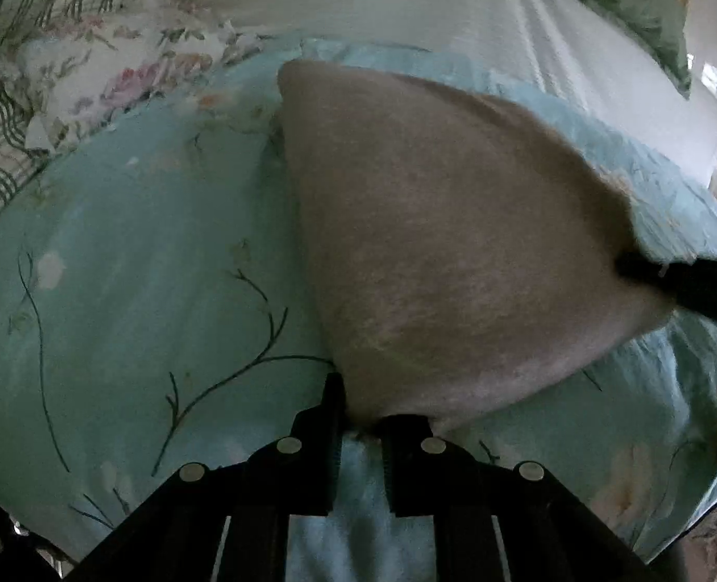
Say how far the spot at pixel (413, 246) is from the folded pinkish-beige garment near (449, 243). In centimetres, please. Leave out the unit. 1.6
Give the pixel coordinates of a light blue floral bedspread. (122, 285)
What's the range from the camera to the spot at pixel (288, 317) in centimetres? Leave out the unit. 13.8
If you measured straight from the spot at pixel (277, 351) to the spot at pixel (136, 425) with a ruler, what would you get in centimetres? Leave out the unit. 6.8
